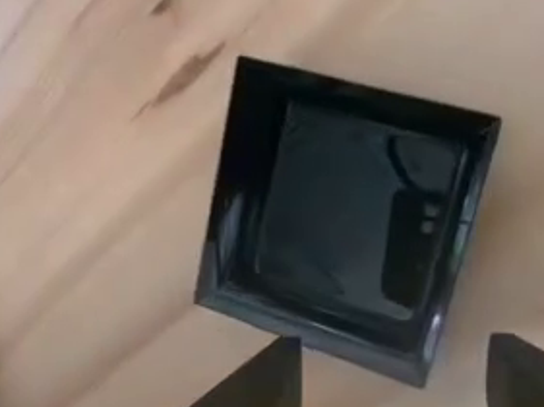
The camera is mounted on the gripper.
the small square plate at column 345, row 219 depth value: 0.152 m
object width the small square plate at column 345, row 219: 0.061 m
